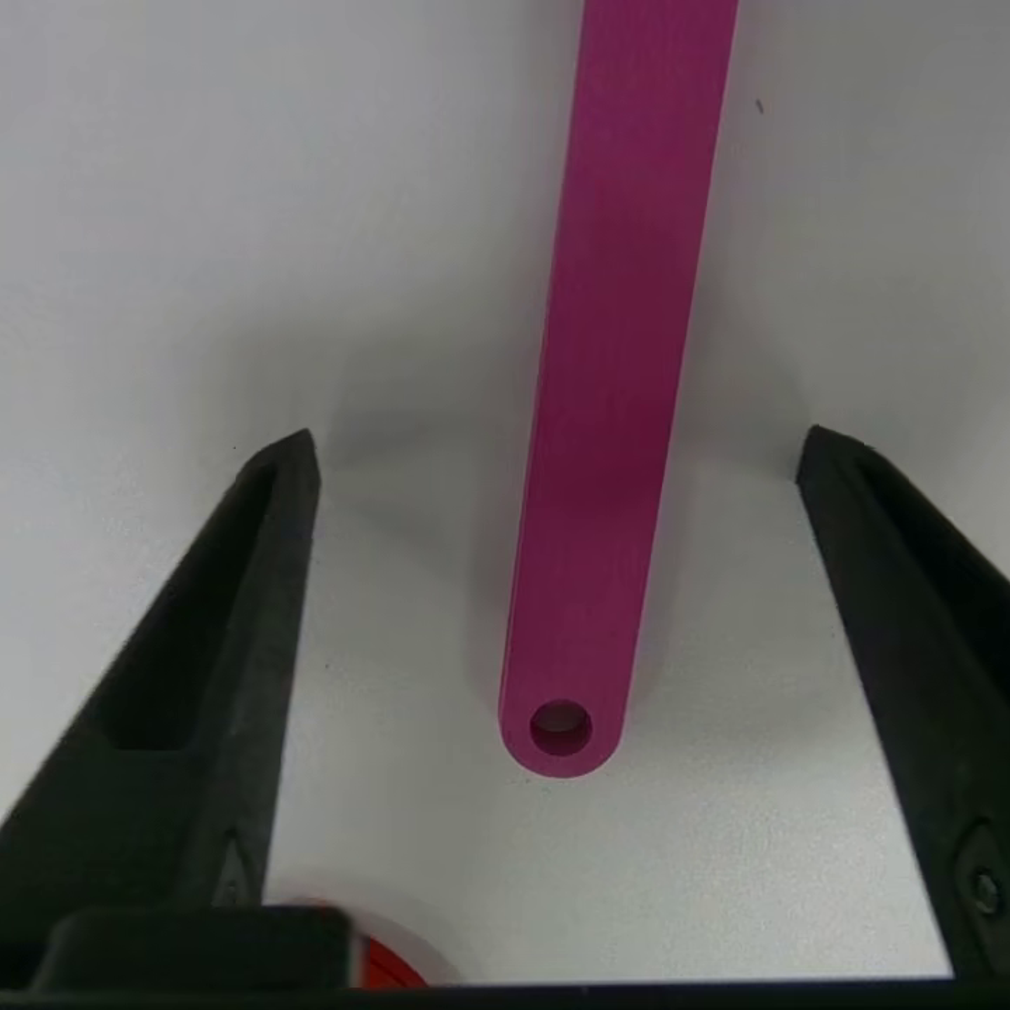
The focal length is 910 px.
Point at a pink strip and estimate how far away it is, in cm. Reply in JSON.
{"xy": [582, 521], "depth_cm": 12.3}
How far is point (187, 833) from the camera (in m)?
0.069
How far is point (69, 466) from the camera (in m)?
0.132
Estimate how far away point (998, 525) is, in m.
0.130
